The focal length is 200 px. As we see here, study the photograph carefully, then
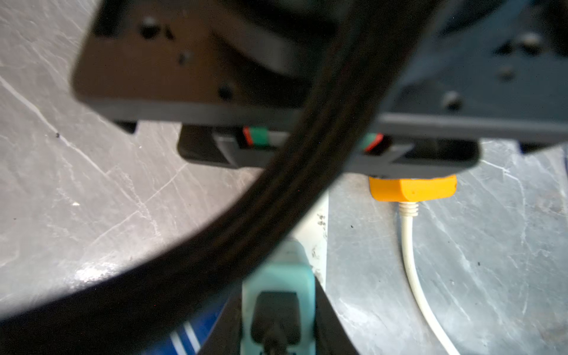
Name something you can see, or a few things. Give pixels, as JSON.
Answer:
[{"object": "thick black cable", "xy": [277, 200]}, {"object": "teal plug", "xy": [278, 277]}]

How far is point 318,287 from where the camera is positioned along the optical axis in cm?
8.5

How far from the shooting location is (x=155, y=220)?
12.7cm

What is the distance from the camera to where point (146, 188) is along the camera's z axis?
0.13 m

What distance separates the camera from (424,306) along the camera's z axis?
15.8 cm

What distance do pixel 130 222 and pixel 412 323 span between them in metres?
0.22

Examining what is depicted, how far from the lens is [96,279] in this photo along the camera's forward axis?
0.390 ft

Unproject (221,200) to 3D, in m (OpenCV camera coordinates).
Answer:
(-0.039, 0.017, 0.137)

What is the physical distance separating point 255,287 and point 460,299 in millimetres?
207

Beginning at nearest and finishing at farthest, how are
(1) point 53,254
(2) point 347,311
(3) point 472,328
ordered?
(1) point 53,254
(2) point 347,311
(3) point 472,328

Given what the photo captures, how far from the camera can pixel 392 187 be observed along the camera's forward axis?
5.52 inches

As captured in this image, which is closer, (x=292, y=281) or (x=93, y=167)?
(x=292, y=281)

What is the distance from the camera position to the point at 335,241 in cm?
15.3

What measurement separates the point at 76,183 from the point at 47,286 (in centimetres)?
5.6

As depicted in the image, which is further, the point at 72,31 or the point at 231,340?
the point at 72,31

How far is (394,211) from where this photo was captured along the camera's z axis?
0.17m

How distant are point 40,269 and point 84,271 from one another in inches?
0.84

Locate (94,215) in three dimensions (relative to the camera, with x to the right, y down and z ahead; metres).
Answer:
(-0.111, 0.024, 0.120)
